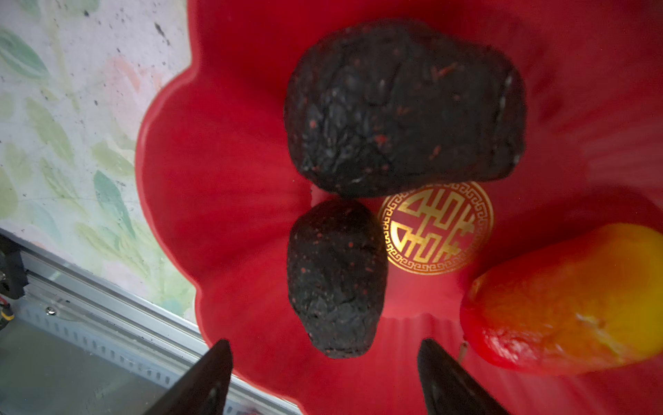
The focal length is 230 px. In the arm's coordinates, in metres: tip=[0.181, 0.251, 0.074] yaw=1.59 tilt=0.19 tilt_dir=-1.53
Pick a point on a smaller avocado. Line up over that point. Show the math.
Smaller avocado: at (337, 280)
Spot straight below the gripper: (331, 330)
Error right in the picture: about 0.003 m
Error up in the picture: about 0.027 m
Picture right, in the arm's axes = (cos(yaw), sin(yaw)) = (cos(1.59), sin(1.59)) = (-0.019, 1.000)
Picture up, in the arm's axes = (-sin(yaw), cos(yaw)) = (-1.000, -0.019)
Move = error right * picture right + error up * picture up = 0.003 * (-0.019, 1.000) + 0.027 * (-1.000, -0.019) = (-0.027, 0.002) m
New position = tip + move = (0.181, 0.251) + (-0.027, 0.002) = (0.154, 0.253) m
Length of the move = sqrt((-0.027)^2 + 0.002^2) = 0.027 m
Lined up already (within 0.02 m)? 0.027 >= 0.02, so no
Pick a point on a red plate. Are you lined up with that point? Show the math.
Red plate: at (222, 179)
Spot straight below the gripper: (331, 330)
Error right in the picture: about -0.053 m
Error up in the picture: about 0.055 m
Picture right, in the arm's axes = (cos(yaw), sin(yaw)) = (cos(1.59), sin(1.59)) = (-0.019, 1.000)
Picture up, in the arm's axes = (-sin(yaw), cos(yaw)) = (-1.000, -0.019)
Move = error right * picture right + error up * picture up = -0.053 * (-0.019, 1.000) + 0.055 * (-1.000, -0.019) = (-0.054, -0.054) m
New position = tip + move = (0.181, 0.251) + (-0.054, -0.054) = (0.127, 0.197) m
Length of the move = sqrt((-0.054)^2 + (-0.054)^2) = 0.076 m
Lined up (within 0.02 m)? 0.076 >= 0.02, so no
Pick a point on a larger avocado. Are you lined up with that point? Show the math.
Larger avocado: at (406, 108)
Spot straight below the gripper: (331, 330)
Error right in the picture: about 0.019 m
Error up in the picture: about 0.085 m
Picture right, in the arm's axes = (cos(yaw), sin(yaw)) = (cos(1.59), sin(1.59)) = (-0.019, 1.000)
Picture up, in the arm's axes = (-sin(yaw), cos(yaw)) = (-1.000, -0.019)
Move = error right * picture right + error up * picture up = 0.019 * (-0.019, 1.000) + 0.085 * (-1.000, -0.019) = (-0.085, 0.017) m
New position = tip + move = (0.181, 0.251) + (-0.085, 0.017) = (0.096, 0.268) m
Length of the move = sqrt((-0.085)^2 + 0.017^2) = 0.087 m
Lined up (within 0.02 m)? 0.087 >= 0.02, so no
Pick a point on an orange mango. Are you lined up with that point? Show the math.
Orange mango: at (566, 297)
Spot straight below the gripper: (331, 330)
Error right in the picture: about 0.091 m
Error up in the picture: about 0.021 m
Picture right, in the arm's axes = (cos(yaw), sin(yaw)) = (cos(1.59), sin(1.59)) = (-0.019, 1.000)
Picture up, in the arm's axes = (-sin(yaw), cos(yaw)) = (-1.000, -0.019)
Move = error right * picture right + error up * picture up = 0.091 * (-0.019, 1.000) + 0.021 * (-1.000, -0.019) = (-0.023, 0.091) m
New position = tip + move = (0.181, 0.251) + (-0.023, 0.091) = (0.158, 0.342) m
Length of the move = sqrt((-0.023)^2 + 0.091^2) = 0.094 m
Lined up (within 0.02 m)? 0.094 >= 0.02, so no
